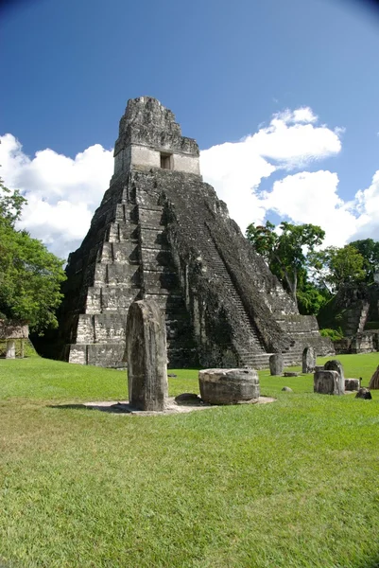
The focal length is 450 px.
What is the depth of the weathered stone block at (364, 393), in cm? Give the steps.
Edges: (355, 396), (371, 396)
Actual size ≈ 31.2 cm
Size in pixels = 371 − 355 = 16 px
Distance = focal length × actual size ÷ size in pixels = 450 × 31.2 ÷ 16 = 877.5 cm
